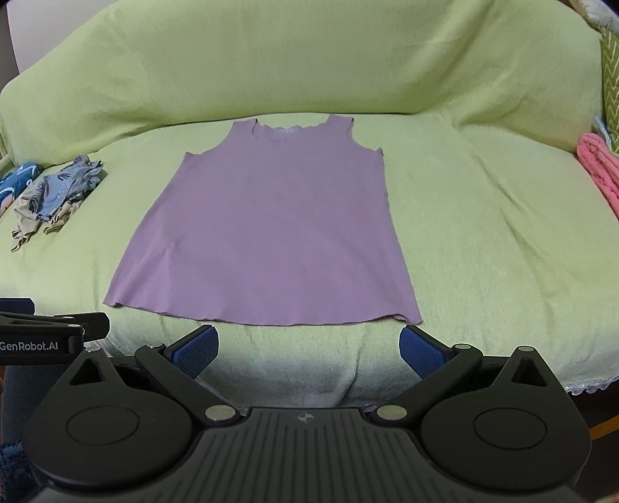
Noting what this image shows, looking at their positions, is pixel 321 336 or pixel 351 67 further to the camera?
pixel 351 67

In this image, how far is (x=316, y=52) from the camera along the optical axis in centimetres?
51.3

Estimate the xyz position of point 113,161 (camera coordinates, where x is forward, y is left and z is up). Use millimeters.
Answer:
(626, 529, 268)

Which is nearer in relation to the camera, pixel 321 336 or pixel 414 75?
pixel 321 336

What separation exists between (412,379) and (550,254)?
28.8cm

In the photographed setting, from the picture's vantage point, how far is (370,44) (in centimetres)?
48.3

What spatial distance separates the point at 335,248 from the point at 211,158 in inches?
12.83

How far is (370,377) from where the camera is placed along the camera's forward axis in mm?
251

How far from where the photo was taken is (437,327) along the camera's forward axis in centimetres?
26.6

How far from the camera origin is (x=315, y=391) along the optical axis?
0.248 m

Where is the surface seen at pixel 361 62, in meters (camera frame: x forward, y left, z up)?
(0.520, -0.118, 0.431)

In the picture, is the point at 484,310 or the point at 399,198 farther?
the point at 399,198

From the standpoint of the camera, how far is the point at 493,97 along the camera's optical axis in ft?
1.599

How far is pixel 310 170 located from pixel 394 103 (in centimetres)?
34.5

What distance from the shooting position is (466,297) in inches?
11.19

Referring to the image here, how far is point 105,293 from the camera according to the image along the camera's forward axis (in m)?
0.322

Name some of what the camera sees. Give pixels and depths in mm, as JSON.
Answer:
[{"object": "green-covered sofa seat", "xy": [484, 232], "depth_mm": 343}]

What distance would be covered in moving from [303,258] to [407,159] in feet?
0.958
